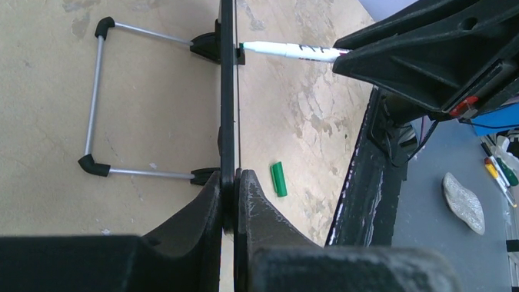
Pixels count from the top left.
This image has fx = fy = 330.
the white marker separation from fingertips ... 11 cm
